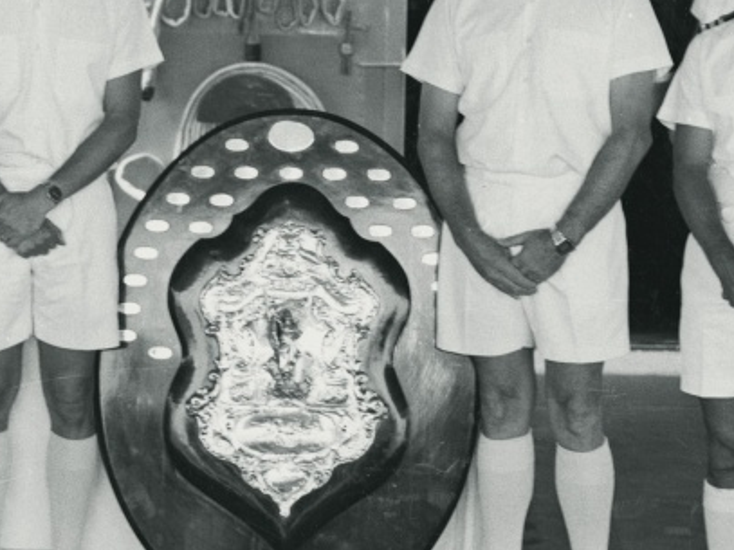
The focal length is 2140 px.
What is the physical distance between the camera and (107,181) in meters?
4.30

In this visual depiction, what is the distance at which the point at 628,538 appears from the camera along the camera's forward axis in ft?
17.0

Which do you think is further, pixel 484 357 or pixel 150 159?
pixel 150 159

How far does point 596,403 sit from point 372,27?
3.54 meters

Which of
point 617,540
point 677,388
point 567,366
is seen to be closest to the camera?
point 567,366

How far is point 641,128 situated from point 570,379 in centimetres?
51

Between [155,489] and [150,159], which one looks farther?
[150,159]

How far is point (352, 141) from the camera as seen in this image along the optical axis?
428 cm

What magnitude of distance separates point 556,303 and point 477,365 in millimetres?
219

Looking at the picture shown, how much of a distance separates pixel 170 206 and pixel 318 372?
1.46 feet

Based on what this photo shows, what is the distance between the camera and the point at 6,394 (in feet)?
14.2

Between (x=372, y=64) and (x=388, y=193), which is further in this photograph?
(x=372, y=64)

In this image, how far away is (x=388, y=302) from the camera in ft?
14.1

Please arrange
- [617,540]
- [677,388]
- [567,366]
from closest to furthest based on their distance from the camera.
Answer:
1. [567,366]
2. [617,540]
3. [677,388]

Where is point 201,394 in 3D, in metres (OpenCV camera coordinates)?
(-0.33, 0.24, 4.27)

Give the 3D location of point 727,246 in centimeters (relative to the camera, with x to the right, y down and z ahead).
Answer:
(68, -6, 408)

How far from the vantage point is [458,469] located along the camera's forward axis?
4.31 meters

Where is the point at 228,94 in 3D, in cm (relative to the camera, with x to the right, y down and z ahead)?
(-49, -64, 758)

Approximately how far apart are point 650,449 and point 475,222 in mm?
2145

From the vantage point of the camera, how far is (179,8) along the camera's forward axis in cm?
758

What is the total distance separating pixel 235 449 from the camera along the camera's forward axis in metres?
4.26

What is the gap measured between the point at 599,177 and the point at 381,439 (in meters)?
0.68

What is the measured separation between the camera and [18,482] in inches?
174
